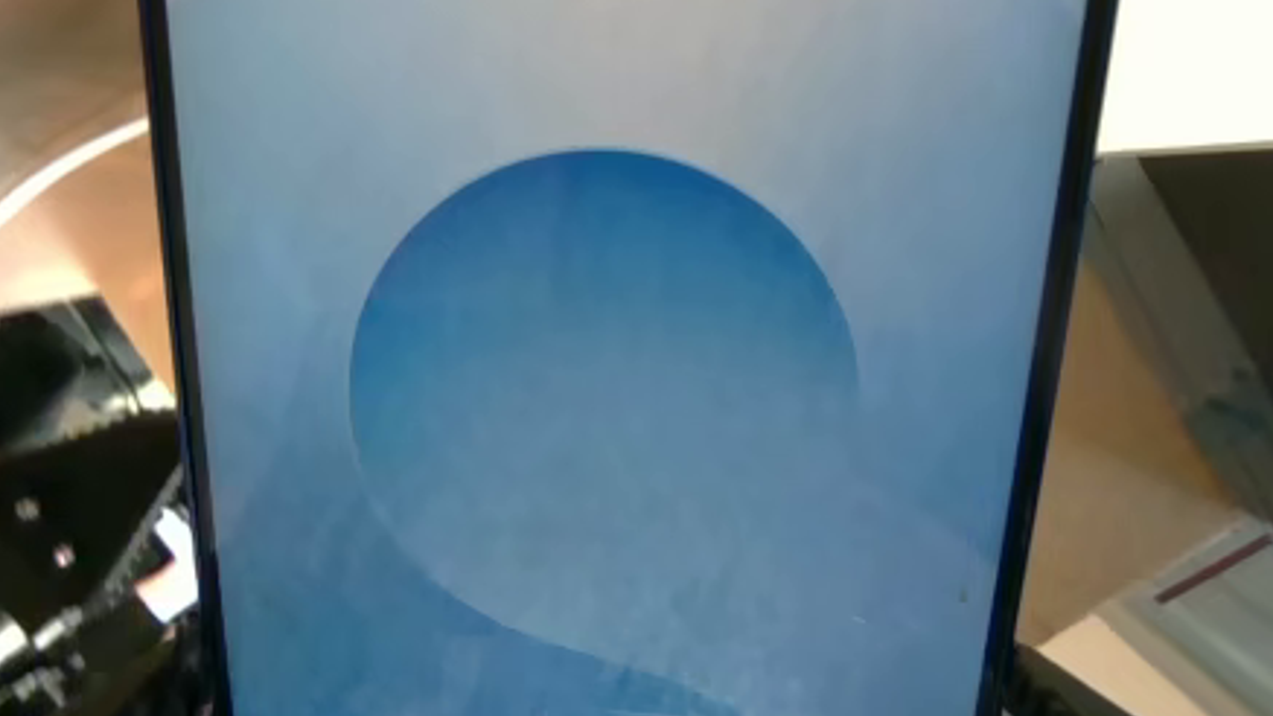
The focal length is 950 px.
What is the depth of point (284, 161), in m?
0.076
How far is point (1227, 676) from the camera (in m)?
1.747
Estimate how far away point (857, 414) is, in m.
0.080
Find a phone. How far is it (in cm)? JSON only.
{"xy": [624, 100], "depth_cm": 7.3}
